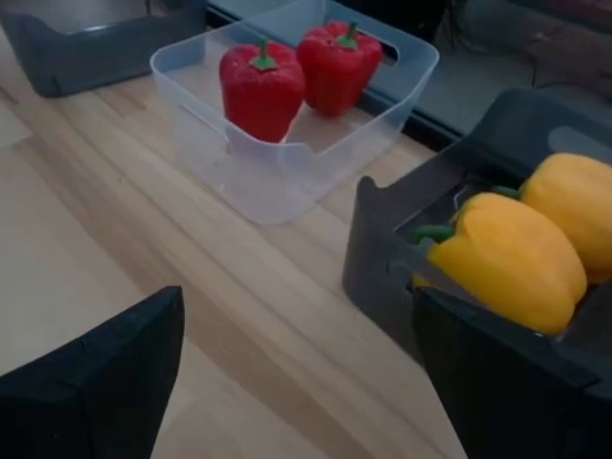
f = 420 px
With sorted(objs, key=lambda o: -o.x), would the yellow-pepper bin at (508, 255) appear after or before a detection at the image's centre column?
Before.
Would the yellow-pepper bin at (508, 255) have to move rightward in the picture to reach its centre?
No.
